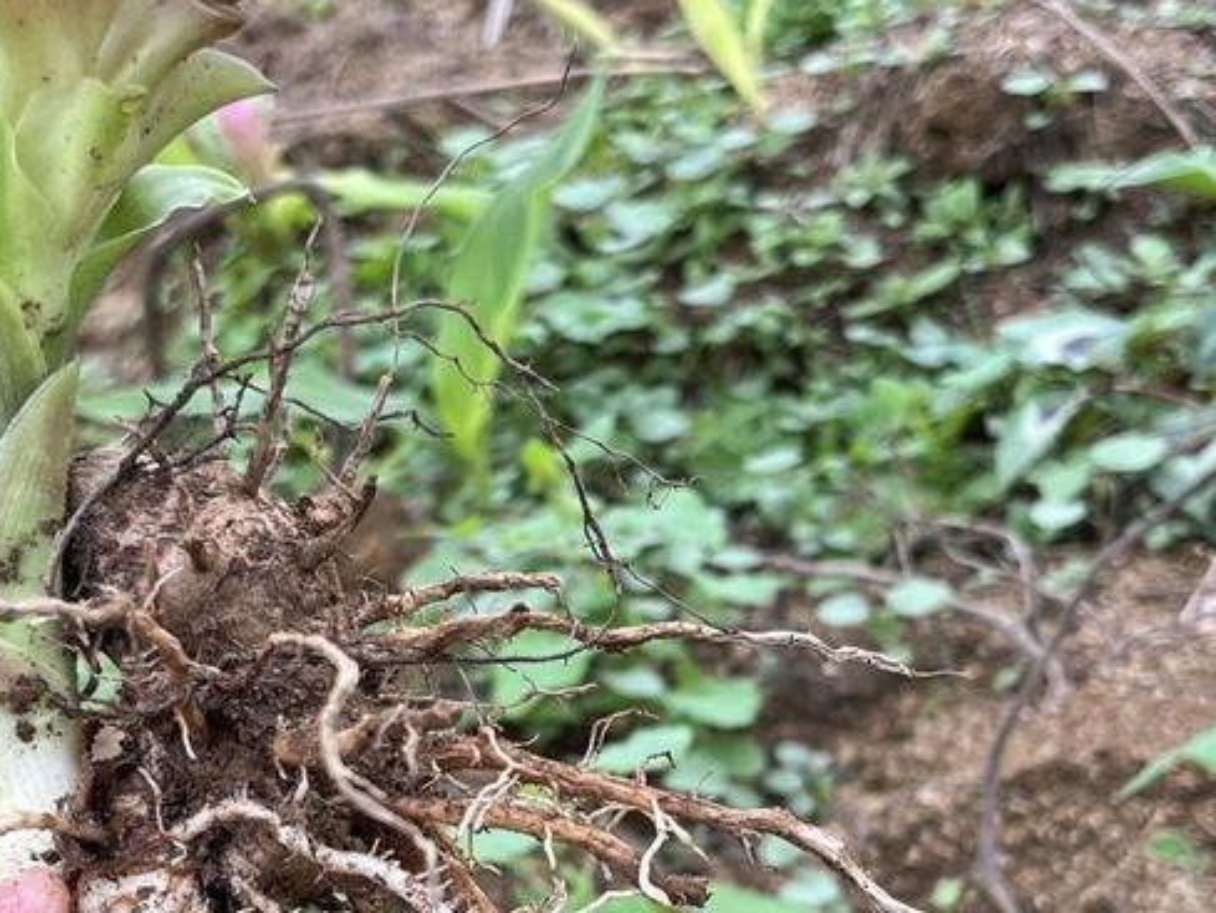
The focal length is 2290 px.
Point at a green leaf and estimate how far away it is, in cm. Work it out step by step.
Position in the image: (501, 284)
Endpoints: (451, 444), (595, 85)
Size in pixels = sqrt((595 - 451)^2 + (444 - 85)^2) = 387 px
True size: about 15.2 cm
Distance from the camera = focal length * true size / size in pixels = 2290 * 15.2 / 387 = 89.9 cm
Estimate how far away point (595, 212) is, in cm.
120.0
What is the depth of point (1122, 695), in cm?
87.5
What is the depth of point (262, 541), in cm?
59.6
